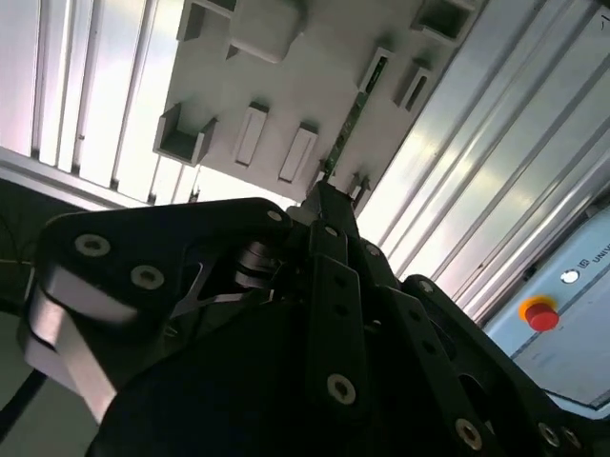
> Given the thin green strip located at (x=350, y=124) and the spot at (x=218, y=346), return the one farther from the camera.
The thin green strip located at (x=350, y=124).
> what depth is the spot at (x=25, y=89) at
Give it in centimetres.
33.9 centimetres.
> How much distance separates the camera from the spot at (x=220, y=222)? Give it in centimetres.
10.2 centimetres.
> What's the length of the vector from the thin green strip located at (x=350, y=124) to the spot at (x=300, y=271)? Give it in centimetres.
24.8 centimetres.
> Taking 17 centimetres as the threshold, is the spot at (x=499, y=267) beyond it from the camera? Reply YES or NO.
YES.
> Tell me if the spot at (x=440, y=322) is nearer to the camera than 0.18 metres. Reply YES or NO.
YES.
